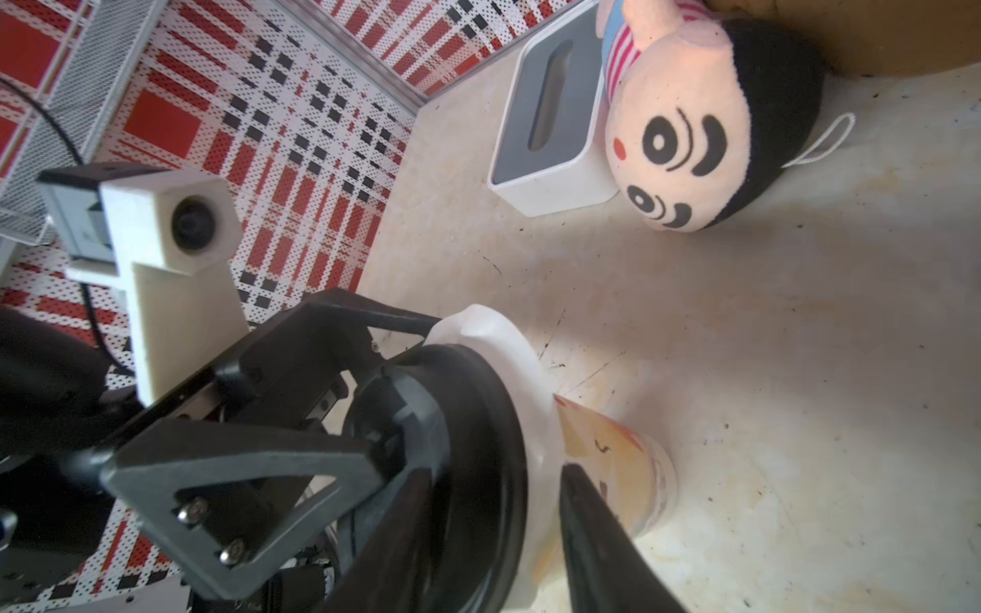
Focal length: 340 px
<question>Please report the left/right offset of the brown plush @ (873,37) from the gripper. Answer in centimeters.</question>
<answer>Roughly 19.0 centimeters to the right.</answer>
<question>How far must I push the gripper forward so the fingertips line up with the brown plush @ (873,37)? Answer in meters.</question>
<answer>0.150 meters along the approach axis.</answer>
